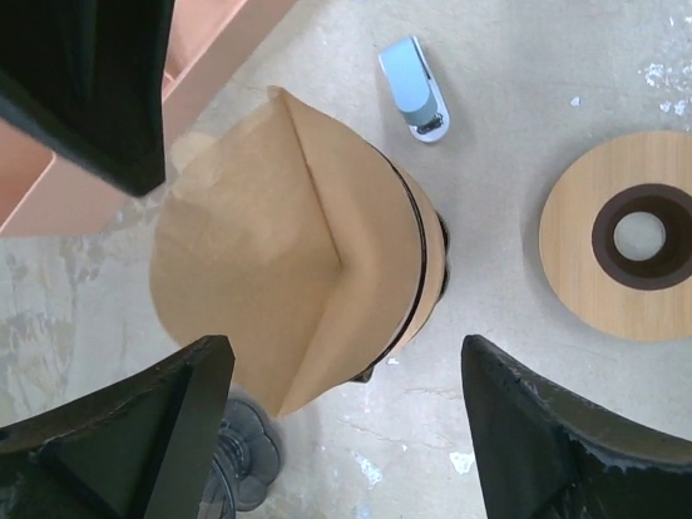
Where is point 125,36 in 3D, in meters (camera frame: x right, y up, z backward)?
(-0.051, 0.052, -0.116)

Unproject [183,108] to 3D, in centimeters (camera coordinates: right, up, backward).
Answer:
(-12.2, 11.4, -37.3)

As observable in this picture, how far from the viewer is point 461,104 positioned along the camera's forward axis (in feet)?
1.063

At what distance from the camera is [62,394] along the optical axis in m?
0.462

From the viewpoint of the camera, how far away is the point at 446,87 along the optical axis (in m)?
0.326

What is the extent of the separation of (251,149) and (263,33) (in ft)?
0.729

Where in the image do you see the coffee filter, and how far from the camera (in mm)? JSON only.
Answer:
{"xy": [275, 237], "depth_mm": 221}

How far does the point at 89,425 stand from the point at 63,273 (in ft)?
1.409

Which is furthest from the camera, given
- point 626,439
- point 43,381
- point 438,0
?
point 43,381

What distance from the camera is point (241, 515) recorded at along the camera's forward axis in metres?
0.406

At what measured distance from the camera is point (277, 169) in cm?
19.6

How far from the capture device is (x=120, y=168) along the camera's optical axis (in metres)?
0.123

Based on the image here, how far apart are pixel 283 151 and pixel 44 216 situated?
0.267 m

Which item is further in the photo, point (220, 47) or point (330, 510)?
point (330, 510)

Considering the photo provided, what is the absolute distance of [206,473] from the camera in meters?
0.126

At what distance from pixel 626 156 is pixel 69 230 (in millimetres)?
409

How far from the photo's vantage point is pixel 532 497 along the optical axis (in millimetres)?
84

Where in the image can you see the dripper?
(426,267)

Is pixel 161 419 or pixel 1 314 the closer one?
pixel 161 419
